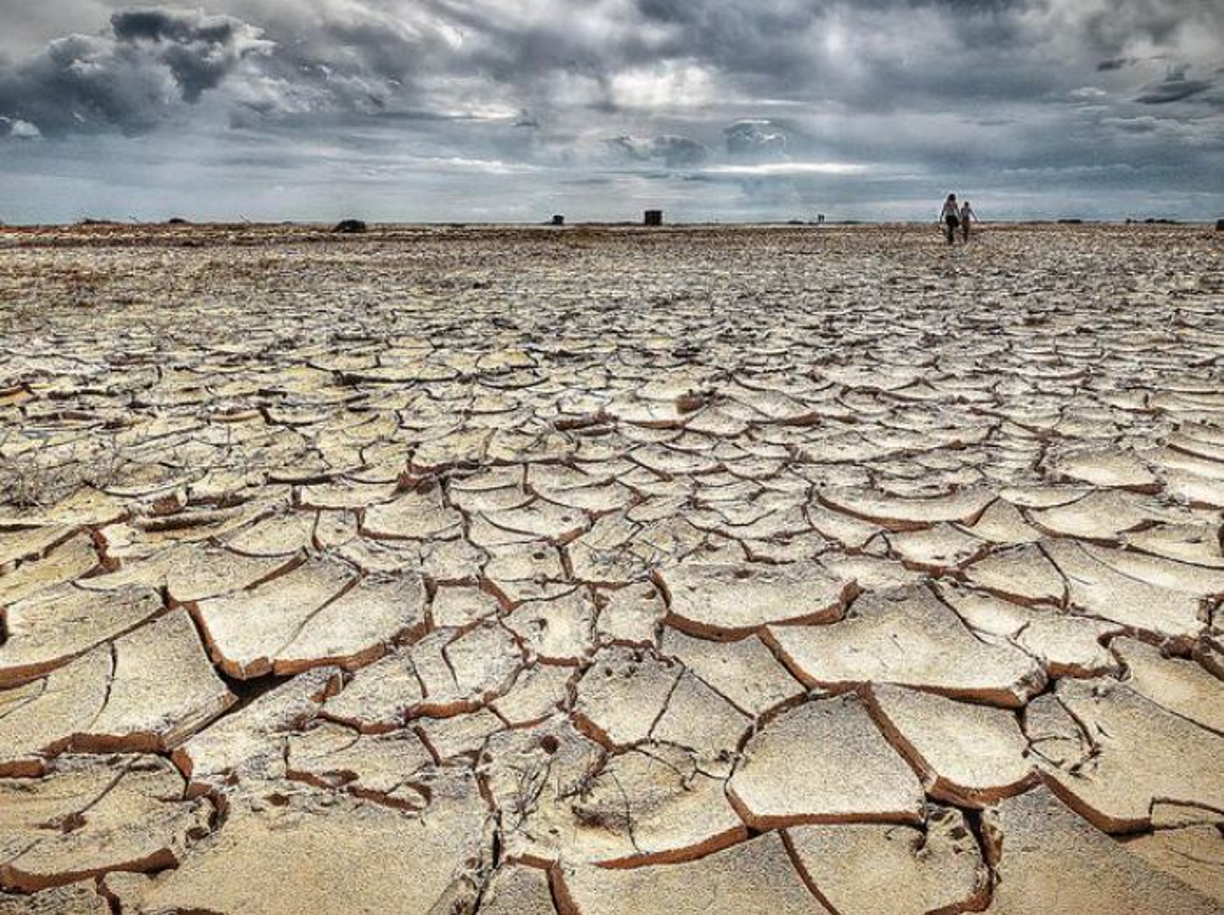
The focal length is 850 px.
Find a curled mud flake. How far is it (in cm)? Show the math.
Position in the image: (907, 651)
Endpoints: (770, 630), (1044, 675)
Span in the image = √((1044 − 770)² + (675 − 630)²) = 278 px
Real span ≈ 35.0 cm
Depth = focal length × real span / span in the image = 850 × 35.0 / 278 = 107.0 cm
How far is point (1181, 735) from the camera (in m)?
0.920
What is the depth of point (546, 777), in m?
0.902
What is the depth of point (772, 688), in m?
1.037
